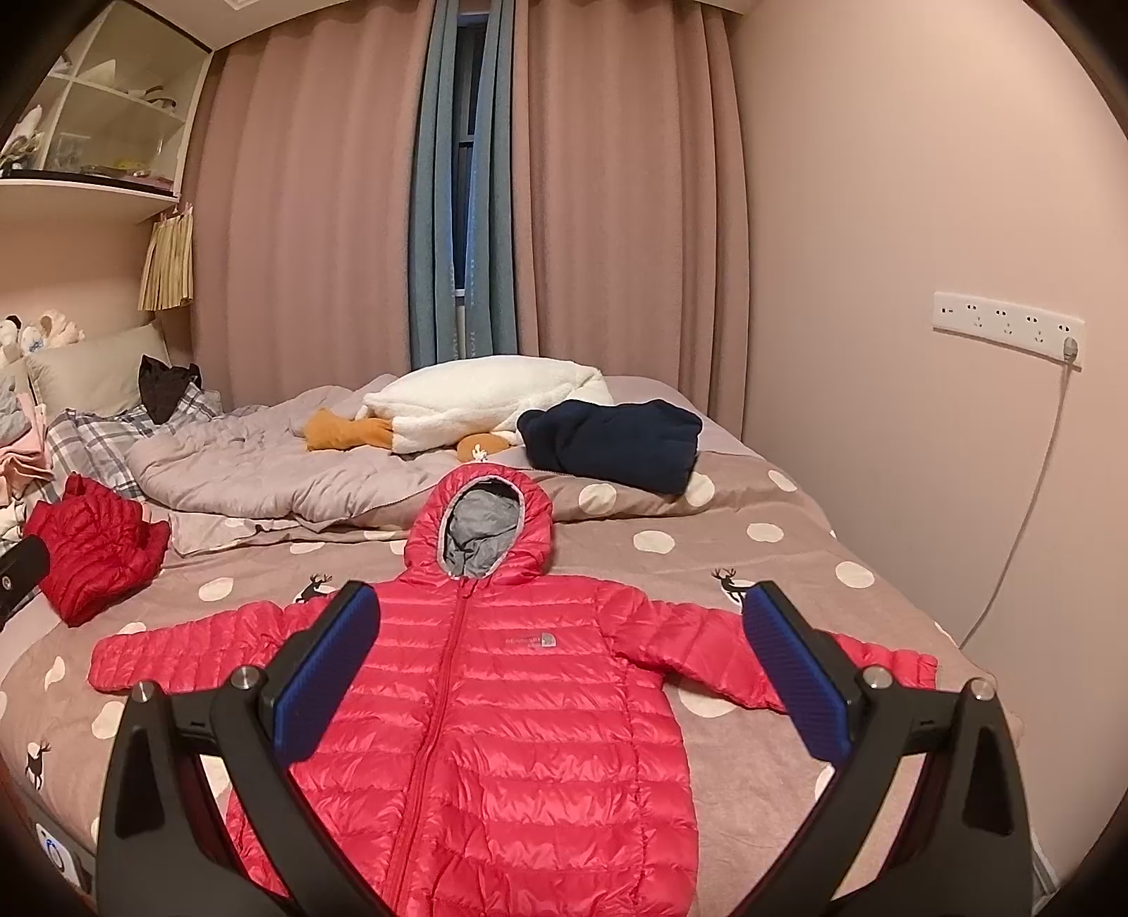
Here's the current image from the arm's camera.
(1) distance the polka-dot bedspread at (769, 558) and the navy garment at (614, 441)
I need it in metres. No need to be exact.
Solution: 0.32 metres
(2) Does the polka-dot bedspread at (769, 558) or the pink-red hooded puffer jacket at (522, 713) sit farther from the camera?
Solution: the polka-dot bedspread
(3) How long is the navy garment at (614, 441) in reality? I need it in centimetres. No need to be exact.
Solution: 32 centimetres
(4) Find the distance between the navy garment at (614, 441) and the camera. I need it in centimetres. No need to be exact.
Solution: 74 centimetres
